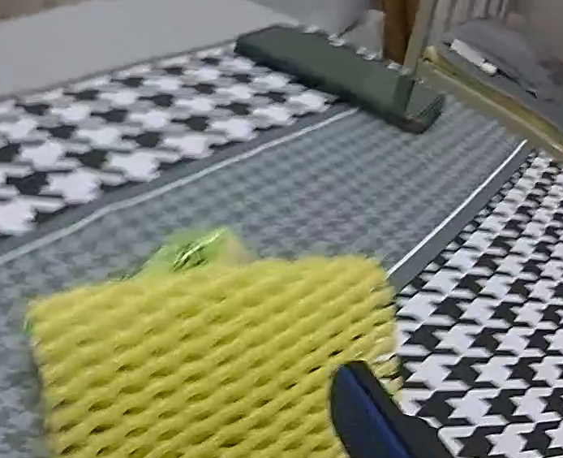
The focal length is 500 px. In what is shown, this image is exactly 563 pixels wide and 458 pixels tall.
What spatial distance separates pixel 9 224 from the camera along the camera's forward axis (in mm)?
200

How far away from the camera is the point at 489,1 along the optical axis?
5.470 ft

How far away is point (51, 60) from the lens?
32.7cm

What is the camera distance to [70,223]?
0.684ft

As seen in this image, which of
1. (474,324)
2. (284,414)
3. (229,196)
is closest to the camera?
(284,414)

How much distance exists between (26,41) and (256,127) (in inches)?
8.48

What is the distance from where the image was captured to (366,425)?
0.315ft

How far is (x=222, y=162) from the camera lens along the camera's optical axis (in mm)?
268

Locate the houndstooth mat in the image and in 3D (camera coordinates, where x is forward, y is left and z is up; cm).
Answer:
(62, 166), at (23.8, 11.1, 3.3)

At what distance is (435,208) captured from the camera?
0.913ft

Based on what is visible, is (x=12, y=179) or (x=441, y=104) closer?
(x=12, y=179)

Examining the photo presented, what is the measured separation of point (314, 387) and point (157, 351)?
51mm

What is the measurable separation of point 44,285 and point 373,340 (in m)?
0.126

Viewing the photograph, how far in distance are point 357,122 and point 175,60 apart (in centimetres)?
14.3

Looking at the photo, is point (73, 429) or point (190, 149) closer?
point (73, 429)

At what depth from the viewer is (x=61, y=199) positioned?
0.219m

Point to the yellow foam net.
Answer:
[208, 394]

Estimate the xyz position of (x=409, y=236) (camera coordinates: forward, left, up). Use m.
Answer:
(0.253, -0.067, -0.004)

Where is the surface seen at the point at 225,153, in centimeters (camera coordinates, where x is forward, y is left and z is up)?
(27.5, 3.0, 4.2)
